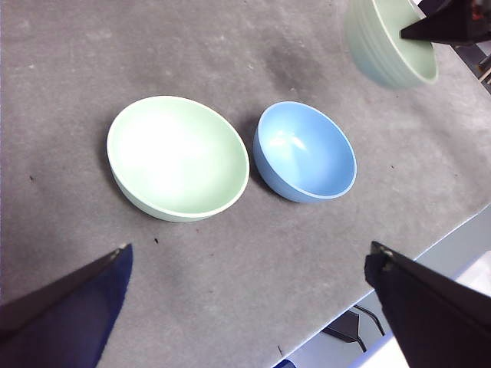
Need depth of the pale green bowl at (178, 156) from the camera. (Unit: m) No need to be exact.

0.38 m

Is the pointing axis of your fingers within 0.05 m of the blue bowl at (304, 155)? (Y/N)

N

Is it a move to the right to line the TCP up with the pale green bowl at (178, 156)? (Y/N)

N

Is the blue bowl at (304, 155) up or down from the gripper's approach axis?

down

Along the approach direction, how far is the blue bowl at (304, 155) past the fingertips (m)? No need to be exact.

0.34 m

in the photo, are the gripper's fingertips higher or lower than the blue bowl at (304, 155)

lower

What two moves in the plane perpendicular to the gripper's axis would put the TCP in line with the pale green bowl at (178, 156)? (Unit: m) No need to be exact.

left 0.08 m, down 0.03 m

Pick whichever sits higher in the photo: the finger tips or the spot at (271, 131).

the spot at (271, 131)

